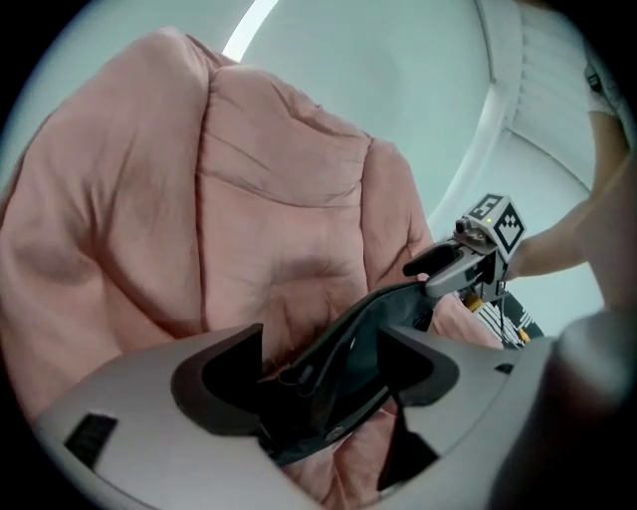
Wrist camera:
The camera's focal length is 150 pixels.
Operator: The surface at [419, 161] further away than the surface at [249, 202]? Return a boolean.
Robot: True
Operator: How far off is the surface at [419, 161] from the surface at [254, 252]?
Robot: 91.5 centimeters.
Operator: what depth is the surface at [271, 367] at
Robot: 20.6 centimeters.
